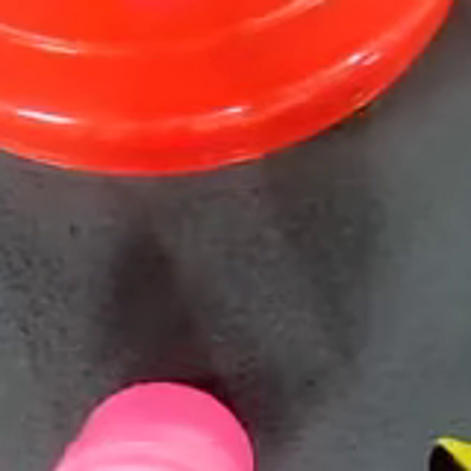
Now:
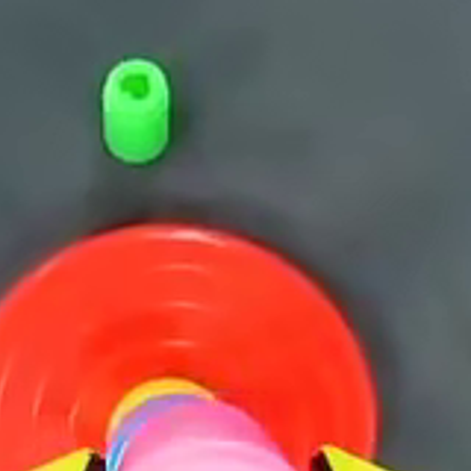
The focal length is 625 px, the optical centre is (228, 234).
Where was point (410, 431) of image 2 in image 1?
out of view
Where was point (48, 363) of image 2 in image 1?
out of view
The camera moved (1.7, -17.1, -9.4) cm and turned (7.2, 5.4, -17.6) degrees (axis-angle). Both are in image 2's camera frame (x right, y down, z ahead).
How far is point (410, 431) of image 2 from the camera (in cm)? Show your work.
In image 1: out of view, so can't triangulate
Depth ≈ 26.6 cm
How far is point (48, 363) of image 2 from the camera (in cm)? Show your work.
In image 1: out of view, so can't triangulate
Depth ≈ 22.8 cm
